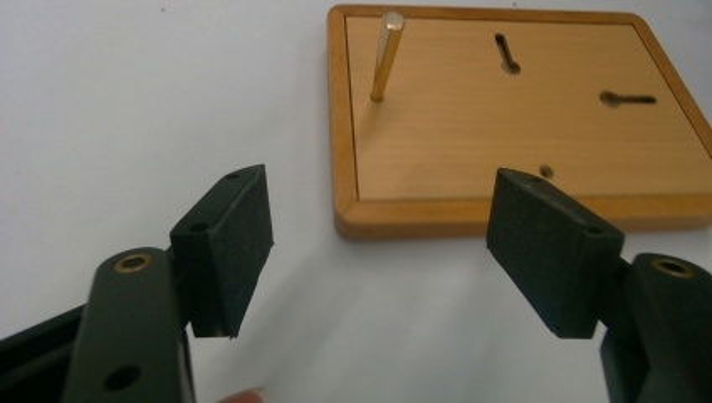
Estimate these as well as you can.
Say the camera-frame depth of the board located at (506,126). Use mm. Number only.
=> 156
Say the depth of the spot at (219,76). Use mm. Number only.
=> 186
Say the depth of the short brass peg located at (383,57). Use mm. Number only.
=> 140
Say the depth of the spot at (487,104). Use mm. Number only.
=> 161
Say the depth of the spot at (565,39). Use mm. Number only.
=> 185
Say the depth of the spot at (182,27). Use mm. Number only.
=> 199
